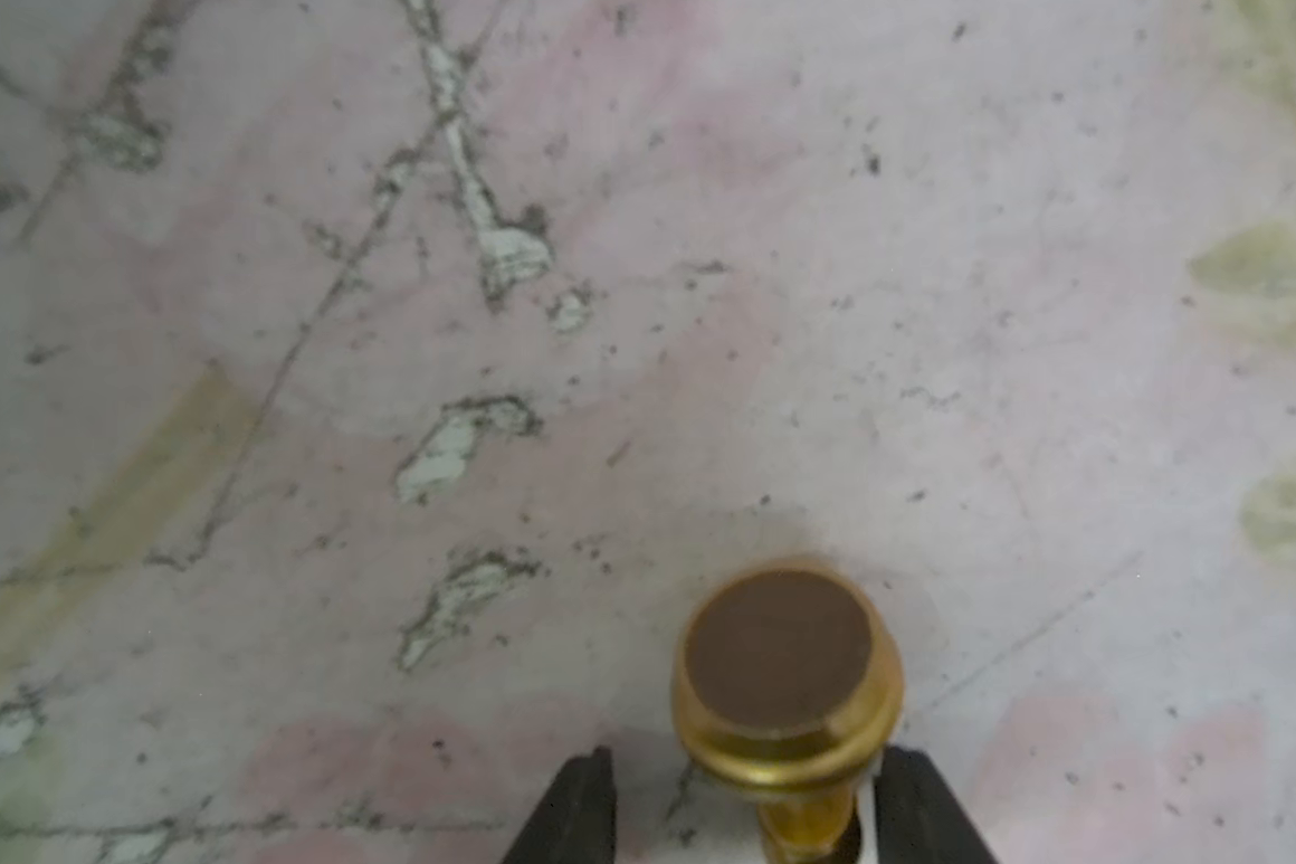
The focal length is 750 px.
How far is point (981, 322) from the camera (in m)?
0.089
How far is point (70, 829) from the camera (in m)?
0.095
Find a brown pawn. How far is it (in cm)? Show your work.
Position in the image: (787, 679)
Edges: (721, 780), (898, 654)
Size in the image = sqrt((898 - 721)**2 + (780 - 654)**2) = 217 px
Physical size ~ 2.2 cm
Distance = focal length * physical size / size in the image = 750 * 2.2 / 217 = 7.6 cm
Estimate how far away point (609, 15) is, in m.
0.077
